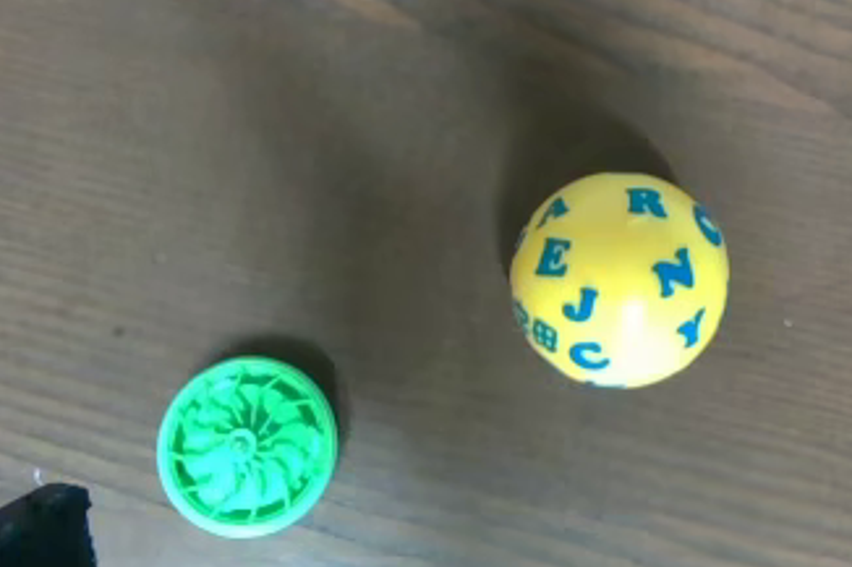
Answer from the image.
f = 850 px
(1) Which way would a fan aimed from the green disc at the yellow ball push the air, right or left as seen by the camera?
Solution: right
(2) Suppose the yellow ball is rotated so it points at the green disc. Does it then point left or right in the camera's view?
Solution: left
